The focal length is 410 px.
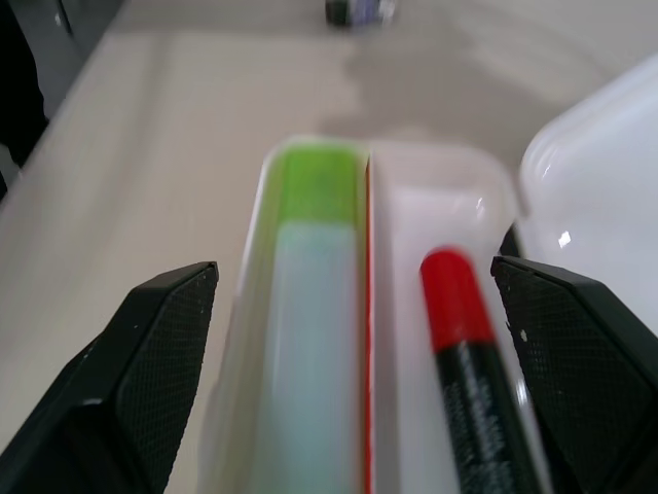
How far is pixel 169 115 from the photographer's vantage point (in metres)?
0.19

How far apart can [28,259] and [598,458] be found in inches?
6.71

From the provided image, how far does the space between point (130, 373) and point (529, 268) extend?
0.265 ft

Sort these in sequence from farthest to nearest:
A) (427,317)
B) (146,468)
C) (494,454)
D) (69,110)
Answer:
(69,110) → (427,317) → (494,454) → (146,468)

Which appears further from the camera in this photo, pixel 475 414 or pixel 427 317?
pixel 427 317

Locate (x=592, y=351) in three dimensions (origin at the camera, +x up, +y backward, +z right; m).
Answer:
(-0.017, -0.066, 0.044)

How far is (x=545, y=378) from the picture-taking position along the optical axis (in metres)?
0.08

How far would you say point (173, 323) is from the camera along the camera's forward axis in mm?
74

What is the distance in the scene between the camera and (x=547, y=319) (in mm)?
79

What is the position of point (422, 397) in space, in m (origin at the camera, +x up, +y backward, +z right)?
(-0.048, -0.129, 0.031)

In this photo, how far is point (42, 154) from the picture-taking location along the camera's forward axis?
0.18 m

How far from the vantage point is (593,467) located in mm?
65

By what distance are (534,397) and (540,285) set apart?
0.02 m

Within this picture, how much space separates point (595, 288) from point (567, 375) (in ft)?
0.06

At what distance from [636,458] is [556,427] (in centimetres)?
1.5

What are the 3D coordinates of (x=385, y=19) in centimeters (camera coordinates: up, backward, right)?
(13.5, -23.8, 3.6)

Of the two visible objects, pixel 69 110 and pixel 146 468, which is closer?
pixel 146 468

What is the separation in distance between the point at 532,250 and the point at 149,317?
0.396 ft

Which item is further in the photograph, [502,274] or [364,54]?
[364,54]

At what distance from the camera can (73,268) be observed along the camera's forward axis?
139 millimetres

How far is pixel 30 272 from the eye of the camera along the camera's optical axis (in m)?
0.14

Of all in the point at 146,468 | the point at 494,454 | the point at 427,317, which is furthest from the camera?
the point at 427,317

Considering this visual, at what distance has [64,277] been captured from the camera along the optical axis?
0.449 ft
